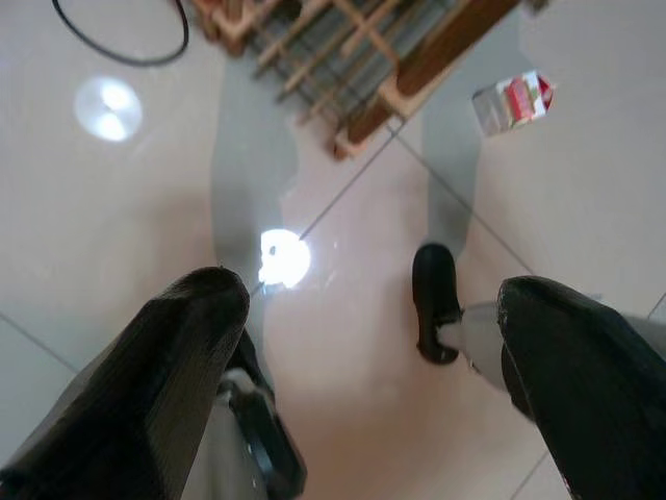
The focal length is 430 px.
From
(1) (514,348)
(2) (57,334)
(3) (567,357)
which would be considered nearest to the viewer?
(3) (567,357)

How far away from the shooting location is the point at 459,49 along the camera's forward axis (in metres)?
0.30

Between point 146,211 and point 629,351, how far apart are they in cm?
63.8

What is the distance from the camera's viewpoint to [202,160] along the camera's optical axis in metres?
0.62

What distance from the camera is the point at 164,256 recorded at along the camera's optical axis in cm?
61.9

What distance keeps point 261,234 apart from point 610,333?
0.60m

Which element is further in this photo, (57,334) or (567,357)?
(57,334)

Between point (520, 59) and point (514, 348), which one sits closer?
point (514, 348)

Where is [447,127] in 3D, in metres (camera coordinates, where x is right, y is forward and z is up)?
(0.183, 0.675, 0.204)

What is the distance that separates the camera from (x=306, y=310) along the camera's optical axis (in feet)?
2.19

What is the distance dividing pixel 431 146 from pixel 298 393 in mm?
450

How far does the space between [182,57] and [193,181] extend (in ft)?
0.57

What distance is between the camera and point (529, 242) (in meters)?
0.72

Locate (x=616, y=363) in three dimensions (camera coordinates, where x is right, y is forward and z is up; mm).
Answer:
(44, 65, -17)

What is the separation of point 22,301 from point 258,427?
48.8 cm

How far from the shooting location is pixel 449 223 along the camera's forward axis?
2.300ft

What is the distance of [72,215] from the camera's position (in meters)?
0.59

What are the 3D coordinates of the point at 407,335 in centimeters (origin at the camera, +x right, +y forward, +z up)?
(12.0, 69.8, -13.6)

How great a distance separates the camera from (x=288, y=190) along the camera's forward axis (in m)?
0.65

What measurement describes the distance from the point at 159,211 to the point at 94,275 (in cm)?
12.9

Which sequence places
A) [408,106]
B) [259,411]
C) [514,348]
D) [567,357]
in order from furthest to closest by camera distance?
[408,106], [259,411], [514,348], [567,357]

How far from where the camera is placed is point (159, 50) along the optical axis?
0.58 m

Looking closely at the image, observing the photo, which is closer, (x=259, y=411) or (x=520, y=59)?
(x=259, y=411)
